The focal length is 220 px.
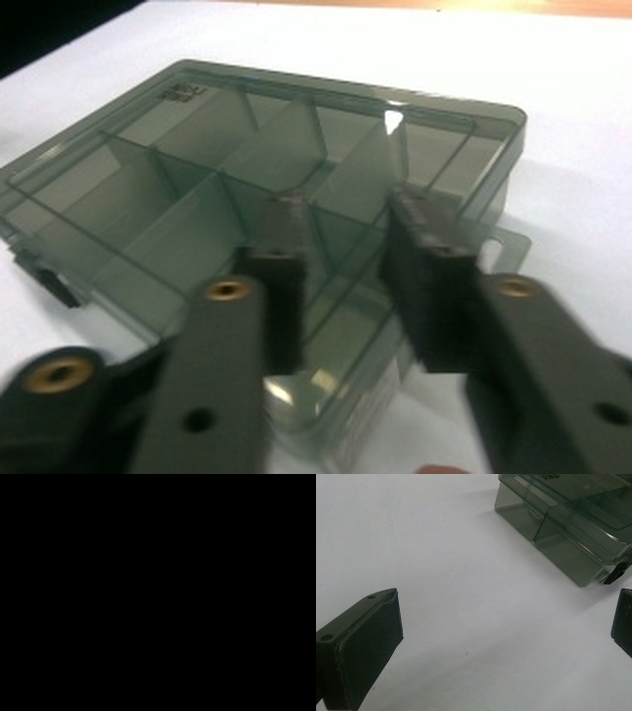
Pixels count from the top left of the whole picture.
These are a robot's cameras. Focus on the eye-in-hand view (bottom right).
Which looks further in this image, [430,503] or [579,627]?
[430,503]

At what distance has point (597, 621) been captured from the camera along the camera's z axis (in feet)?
0.544

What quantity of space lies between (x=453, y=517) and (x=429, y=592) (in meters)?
0.099

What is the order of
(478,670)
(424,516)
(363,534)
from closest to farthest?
(478,670)
(363,534)
(424,516)

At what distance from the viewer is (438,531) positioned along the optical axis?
0.654 feet

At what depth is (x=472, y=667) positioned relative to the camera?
0.420 ft

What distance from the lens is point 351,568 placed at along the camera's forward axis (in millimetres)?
157

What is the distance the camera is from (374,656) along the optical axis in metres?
0.073

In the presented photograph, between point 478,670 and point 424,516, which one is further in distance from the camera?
point 424,516

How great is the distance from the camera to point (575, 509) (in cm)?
16.7

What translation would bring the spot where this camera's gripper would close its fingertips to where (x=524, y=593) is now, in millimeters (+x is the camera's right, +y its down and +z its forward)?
(26, -1, 59)

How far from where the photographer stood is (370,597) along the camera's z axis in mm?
82

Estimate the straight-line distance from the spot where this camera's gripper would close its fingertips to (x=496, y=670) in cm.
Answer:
4.8

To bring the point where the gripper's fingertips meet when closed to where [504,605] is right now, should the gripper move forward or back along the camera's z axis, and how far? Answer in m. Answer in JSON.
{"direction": "forward", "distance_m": 0.049}

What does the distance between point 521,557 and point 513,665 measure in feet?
0.334

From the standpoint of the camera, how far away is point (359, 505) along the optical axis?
0.202m

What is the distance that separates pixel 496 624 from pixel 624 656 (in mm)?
97

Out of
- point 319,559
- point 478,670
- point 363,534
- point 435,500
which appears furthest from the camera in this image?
point 435,500

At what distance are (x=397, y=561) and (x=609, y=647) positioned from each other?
172mm

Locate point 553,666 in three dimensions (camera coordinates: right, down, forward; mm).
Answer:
(52, 48, 136)

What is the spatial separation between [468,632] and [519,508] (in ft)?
0.437

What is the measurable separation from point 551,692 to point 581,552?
110 millimetres

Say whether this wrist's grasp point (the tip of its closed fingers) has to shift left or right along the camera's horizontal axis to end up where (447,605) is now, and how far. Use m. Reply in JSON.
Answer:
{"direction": "left", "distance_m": 0.033}

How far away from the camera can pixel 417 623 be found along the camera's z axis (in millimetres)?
140

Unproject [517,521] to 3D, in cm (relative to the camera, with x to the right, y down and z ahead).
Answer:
(4.4, -7.1, 21.3)

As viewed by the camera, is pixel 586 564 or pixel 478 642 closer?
pixel 478 642

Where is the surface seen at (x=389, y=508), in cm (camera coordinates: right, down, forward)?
(-8.1, -8.1, 20.8)
